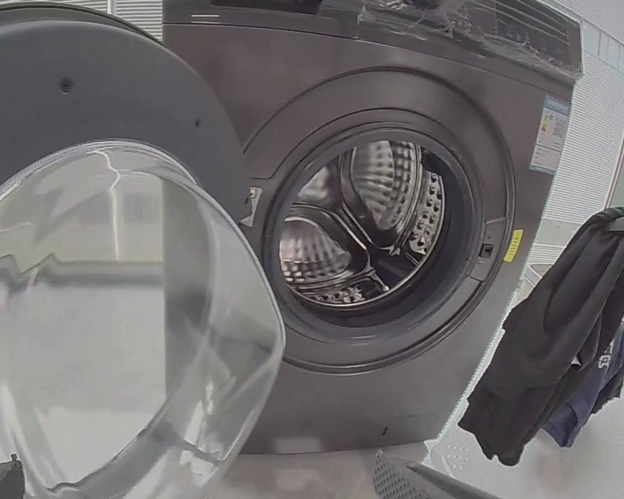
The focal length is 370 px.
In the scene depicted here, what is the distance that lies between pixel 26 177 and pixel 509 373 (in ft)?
1.76

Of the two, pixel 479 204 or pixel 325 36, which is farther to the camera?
pixel 479 204

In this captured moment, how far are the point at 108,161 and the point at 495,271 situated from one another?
0.60 metres

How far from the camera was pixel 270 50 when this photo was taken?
388 mm

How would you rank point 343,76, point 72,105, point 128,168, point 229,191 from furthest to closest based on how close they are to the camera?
1. point 343,76
2. point 229,191
3. point 128,168
4. point 72,105

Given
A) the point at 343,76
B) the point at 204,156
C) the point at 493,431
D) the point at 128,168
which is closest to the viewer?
the point at 128,168

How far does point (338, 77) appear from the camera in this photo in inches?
16.84

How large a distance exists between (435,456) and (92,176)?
87.0 centimetres

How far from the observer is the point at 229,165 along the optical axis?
0.34 meters

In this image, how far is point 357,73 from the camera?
0.43 meters

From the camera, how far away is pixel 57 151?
0.17 m

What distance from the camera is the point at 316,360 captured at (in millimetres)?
598

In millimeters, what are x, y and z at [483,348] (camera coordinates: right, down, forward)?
(331, 177, 696)

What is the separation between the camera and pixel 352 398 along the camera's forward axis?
2.140ft

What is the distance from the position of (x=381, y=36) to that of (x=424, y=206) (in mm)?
482

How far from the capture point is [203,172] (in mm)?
309

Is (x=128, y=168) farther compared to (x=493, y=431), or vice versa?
(x=493, y=431)

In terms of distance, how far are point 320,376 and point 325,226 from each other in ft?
1.12

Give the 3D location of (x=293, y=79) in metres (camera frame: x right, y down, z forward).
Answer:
(-0.013, -0.191, 0.409)

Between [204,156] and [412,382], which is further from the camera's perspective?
[412,382]

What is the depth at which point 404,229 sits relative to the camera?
904mm

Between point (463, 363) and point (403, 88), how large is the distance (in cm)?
49.9

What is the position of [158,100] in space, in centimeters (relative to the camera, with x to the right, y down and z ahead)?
(-10.0, -10.6, 23.3)
